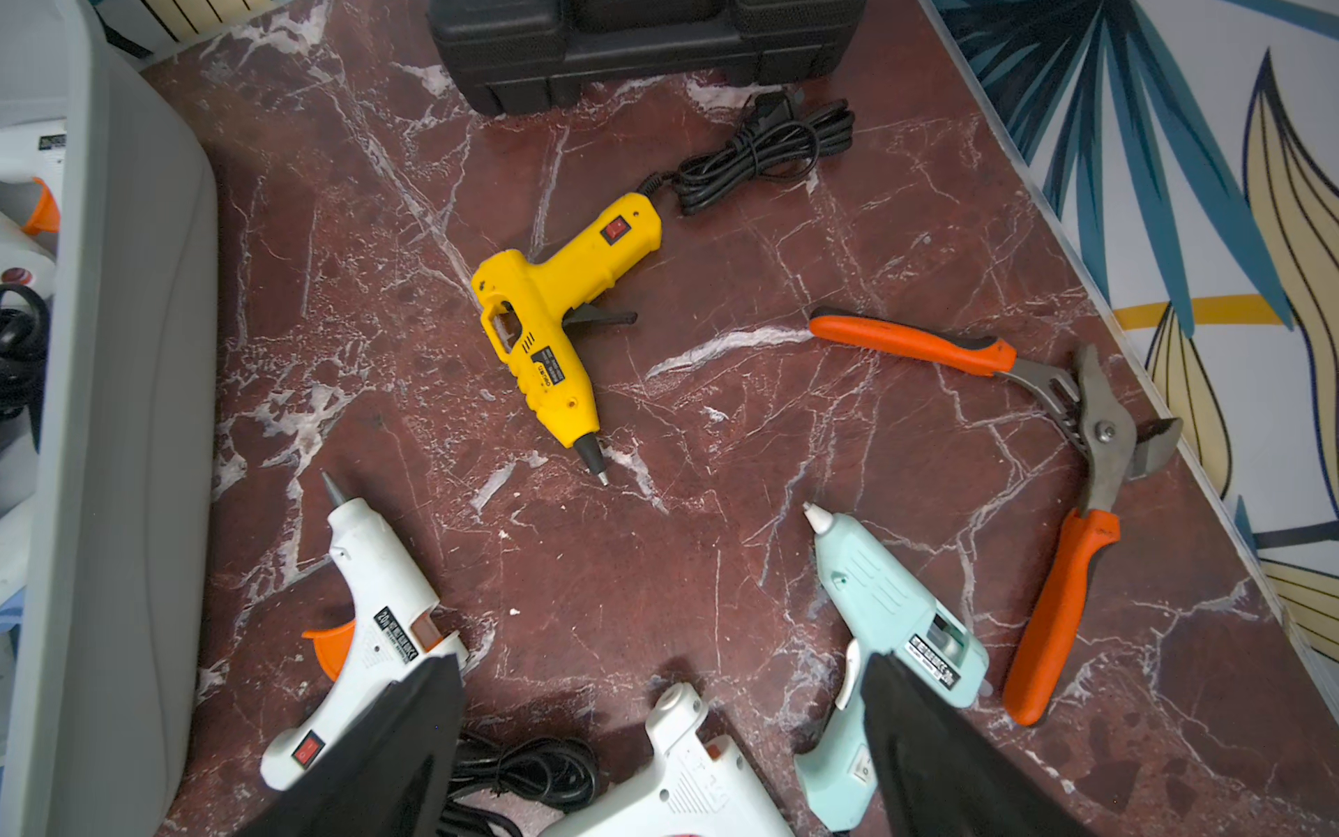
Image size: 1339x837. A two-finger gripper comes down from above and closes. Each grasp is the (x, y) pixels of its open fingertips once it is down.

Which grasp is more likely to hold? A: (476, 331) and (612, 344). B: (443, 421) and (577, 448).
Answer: A

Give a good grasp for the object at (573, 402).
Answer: [[498, 368], [644, 319]]

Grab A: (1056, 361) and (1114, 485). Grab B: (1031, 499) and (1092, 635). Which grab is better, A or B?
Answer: B

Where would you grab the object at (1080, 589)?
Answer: [[1028, 446], [1141, 398]]

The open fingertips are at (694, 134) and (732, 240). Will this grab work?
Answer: Yes

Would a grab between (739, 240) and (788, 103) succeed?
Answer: No

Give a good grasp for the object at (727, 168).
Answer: [[705, 128], [825, 215]]

